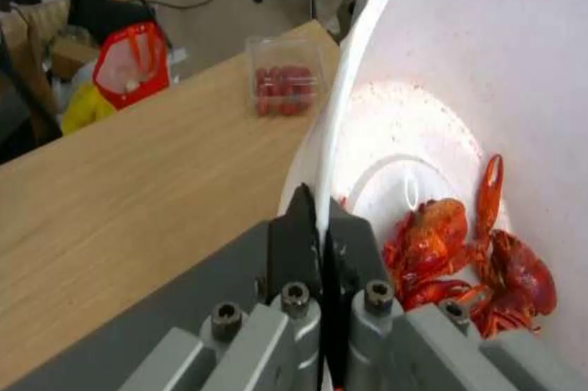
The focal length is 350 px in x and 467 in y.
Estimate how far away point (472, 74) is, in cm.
22.6
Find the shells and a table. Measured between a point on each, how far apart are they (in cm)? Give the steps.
Shells: at (469, 263), depth ~ 22.2 cm
Table: at (120, 169), depth ~ 51.8 cm
Offset in the image plane ~ 36.9 cm
Depth offset = 51.8 - 22.2 = 29.6 cm
Straight-line distance = sqrt(offset in the image plane**2 + depth offset**2) = sqrt(36.9**2 + 29.6**2) = 47.3 cm
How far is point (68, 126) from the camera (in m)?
1.176
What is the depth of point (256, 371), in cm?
7.5
